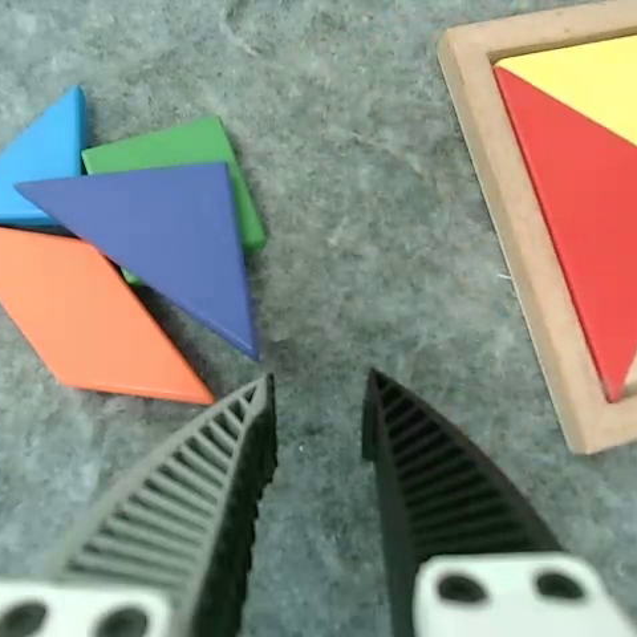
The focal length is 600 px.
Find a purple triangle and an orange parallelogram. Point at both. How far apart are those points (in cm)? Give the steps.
Purple triangle: at (165, 222), depth ≈ 13.2 cm
Orange parallelogram: at (94, 335), depth ≈ 13.3 cm
Gap in the image plane ≈ 2.9 cm
Depth gap = 13.3 − 13.2 = 0.1 cm
Straight-line distance = √(gap in the image plane² + depth gap²) = √(2.9² + 0.1²) = 2.9 cm
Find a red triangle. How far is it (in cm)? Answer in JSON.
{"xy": [620, 209], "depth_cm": 15.2}
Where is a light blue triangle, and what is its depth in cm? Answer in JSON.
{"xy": [47, 149], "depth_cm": 13.9}
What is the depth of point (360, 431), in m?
0.141
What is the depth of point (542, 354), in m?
0.146
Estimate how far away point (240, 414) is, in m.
0.117
